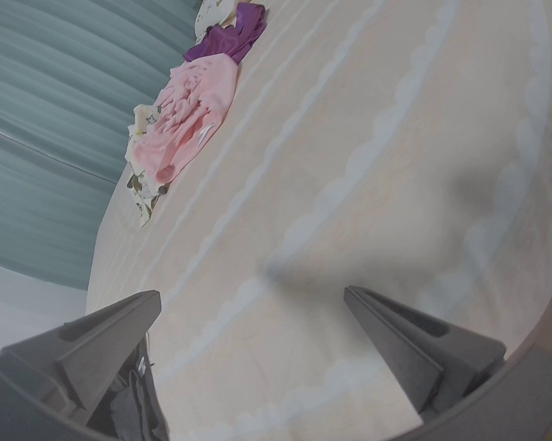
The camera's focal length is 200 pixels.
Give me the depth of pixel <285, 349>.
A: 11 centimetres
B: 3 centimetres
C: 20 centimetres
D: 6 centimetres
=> A
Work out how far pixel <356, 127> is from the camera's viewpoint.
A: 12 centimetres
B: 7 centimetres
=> A
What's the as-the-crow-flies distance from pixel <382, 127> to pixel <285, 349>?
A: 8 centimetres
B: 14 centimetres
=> B
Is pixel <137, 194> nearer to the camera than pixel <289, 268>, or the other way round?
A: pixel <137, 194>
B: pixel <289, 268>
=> B
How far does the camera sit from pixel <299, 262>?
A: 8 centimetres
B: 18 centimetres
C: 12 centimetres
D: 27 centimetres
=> C
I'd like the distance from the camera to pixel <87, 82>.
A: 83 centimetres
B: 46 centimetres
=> A
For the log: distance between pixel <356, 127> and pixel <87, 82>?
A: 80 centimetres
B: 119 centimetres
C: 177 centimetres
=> C
